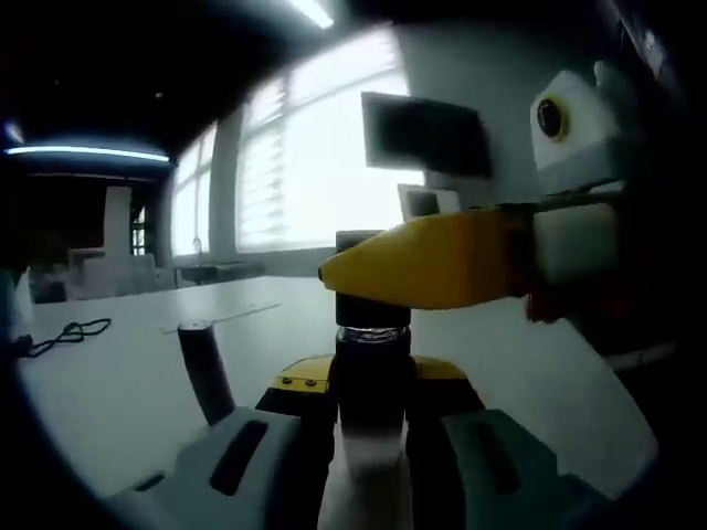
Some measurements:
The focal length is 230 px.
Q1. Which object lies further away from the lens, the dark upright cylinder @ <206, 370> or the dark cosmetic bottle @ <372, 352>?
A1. the dark upright cylinder

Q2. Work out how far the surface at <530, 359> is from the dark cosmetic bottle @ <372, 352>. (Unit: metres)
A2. About 0.215m, straight-line.

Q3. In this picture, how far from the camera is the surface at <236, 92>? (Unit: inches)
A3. Roughly 79.3in.

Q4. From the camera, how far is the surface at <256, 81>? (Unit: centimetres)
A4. The camera is 183.3cm from the surface at <256, 81>.

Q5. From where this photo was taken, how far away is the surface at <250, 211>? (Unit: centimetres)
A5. Roughly 190.4cm from the viewpoint.

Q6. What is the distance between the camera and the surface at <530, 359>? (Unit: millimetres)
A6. Roughly 187mm from the viewpoint.

